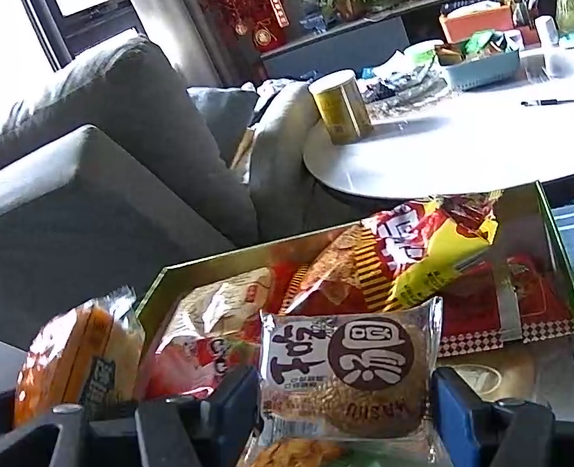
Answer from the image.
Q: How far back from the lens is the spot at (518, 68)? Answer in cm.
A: Approx. 87.4 centimetres
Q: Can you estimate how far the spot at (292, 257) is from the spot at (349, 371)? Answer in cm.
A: Approx. 21.9 centimetres
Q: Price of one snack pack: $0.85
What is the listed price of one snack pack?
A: One snack pack is listed at $0.85.
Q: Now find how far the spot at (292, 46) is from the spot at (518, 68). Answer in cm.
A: Approx. 156.2 centimetres
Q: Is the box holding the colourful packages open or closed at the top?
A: The box is open at the top.
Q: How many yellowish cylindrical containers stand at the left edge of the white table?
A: Just one.
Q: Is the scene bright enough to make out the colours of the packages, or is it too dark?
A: It is bright enough to make out the colours of the packages.
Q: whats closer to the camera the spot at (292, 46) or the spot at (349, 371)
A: The spot at (349, 371)
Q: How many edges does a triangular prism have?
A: A triangular prism has nine edges.
